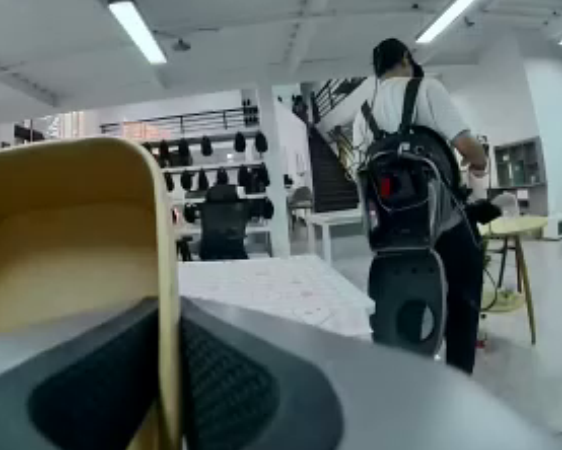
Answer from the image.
Pixel (262, 177) sits four hundred centimetres from the camera.
Looking through the camera, pixel (412, 15) is about three hundred thirty-three centimetres away.
Of pixel (372, 19) and pixel (345, 43), nearest the camera position is pixel (372, 19).
The distance from the camera to pixel (145, 23) is one hundred ninety-nine centimetres.
Looking through the camera, pixel (246, 27) is about two hundred eighty-four centimetres away.
